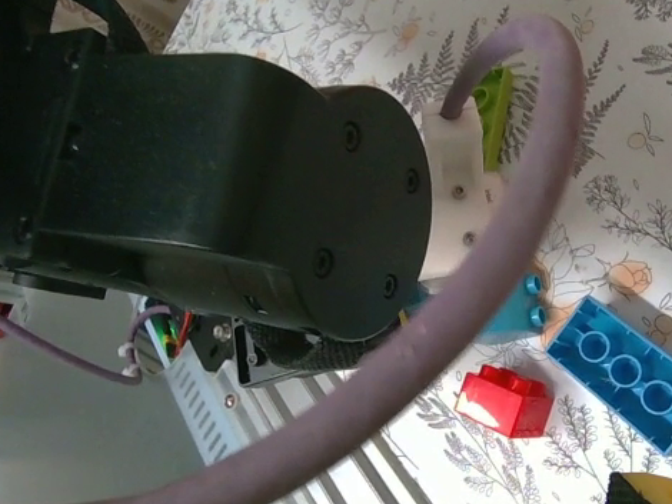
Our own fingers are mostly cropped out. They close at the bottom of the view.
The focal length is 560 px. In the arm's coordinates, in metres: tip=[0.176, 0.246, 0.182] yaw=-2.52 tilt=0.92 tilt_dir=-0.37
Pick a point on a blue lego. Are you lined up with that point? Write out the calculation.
Blue lego: at (635, 379)
Going straight down, the gripper lands at: (669, 470)
Gap right in the image ≈ -0.003 m
Gap up in the image ≈ 0.035 m
Image right, in the arm's axes = (cos(yaw), sin(yaw)) = (cos(-2.52), sin(-2.52)) = (-0.813, -0.582)
Image up, in the arm's axes = (-sin(yaw), cos(yaw)) = (0.582, -0.813)
Move = gap right × image right + gap up × image up = -0.003 × (-0.813, -0.582) + 0.035 × (0.582, -0.813) = (0.023, -0.027) m
Target = tip + move = (0.176, 0.246) + (0.023, -0.027) = (0.199, 0.219) m
Distance to move = √(0.023² + (-0.027)²) = 0.035 m
Lined up (within 0.02 m)? 0.035 ≥ 0.02, so no
